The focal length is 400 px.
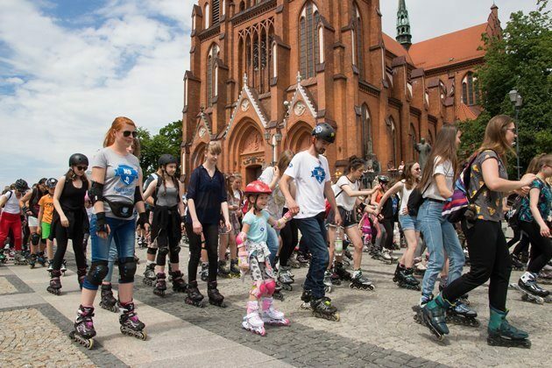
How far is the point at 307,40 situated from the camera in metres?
28.4

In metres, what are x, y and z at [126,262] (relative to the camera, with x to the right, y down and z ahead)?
(-1.47, 0.77, 3.89)

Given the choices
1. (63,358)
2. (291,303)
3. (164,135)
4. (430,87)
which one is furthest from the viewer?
(164,135)

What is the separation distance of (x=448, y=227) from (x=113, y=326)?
12.4ft

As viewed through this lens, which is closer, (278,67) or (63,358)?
(63,358)

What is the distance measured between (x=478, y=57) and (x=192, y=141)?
3483 cm

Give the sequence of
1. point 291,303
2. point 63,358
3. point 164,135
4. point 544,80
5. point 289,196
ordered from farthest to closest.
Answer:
point 164,135 → point 544,80 → point 291,303 → point 289,196 → point 63,358

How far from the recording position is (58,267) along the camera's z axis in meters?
5.93

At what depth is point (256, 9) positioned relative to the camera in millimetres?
31422

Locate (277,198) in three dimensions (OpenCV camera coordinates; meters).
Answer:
(0.02, 0.25, 6.79)

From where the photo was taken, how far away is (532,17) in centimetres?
2889

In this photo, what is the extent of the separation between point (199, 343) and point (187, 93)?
3473cm

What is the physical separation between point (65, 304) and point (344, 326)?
3616 mm

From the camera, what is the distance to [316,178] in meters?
4.66

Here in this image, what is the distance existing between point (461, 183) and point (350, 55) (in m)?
24.5

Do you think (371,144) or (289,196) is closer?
(289,196)

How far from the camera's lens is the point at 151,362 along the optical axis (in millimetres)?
3084

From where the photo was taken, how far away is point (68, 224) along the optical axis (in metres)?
5.80

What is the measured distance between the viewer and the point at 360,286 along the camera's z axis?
5.96 meters

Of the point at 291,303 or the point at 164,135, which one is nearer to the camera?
the point at 291,303

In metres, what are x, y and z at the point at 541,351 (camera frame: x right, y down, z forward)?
(2.23, 1.40, 3.31)

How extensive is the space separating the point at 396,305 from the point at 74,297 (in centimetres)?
440

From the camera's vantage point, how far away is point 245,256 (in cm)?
403
